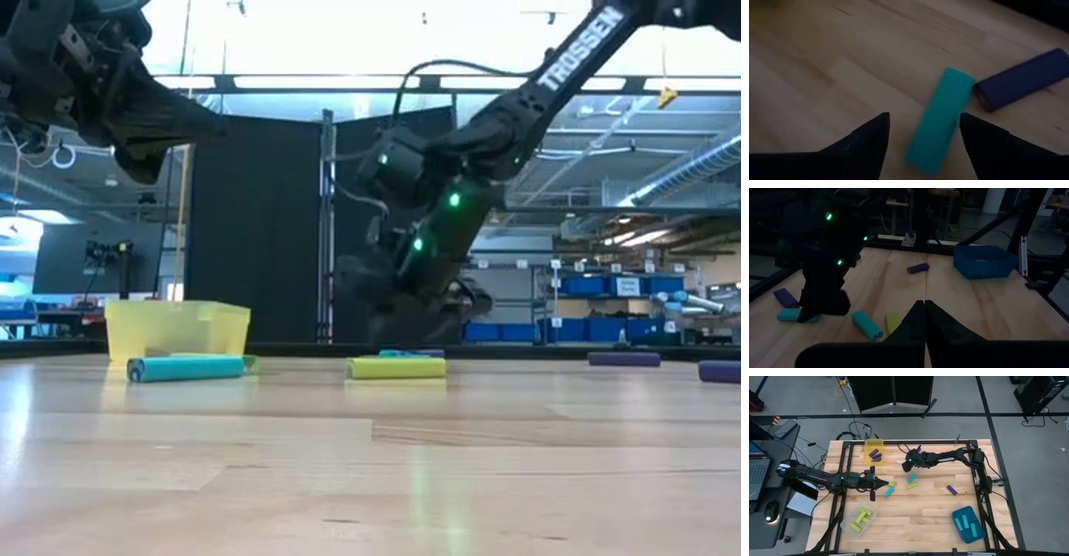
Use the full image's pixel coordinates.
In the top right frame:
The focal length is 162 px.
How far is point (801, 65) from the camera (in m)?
0.15
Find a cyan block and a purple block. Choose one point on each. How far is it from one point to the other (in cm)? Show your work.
Cyan block: pixel (939, 120), depth: about 11.8 cm
Purple block: pixel (1021, 79), depth: about 12.3 cm
Offset in the image plane: about 7.1 cm
Depth offset = 12.3 - 11.8 = 0.5 cm
Total distance = sqrt(offset in the image plane^2 + depth offset^2) = sqrt(7.1^2 + 0.5^2) = 7.1 cm
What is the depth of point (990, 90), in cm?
12.1
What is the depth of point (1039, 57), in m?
0.13
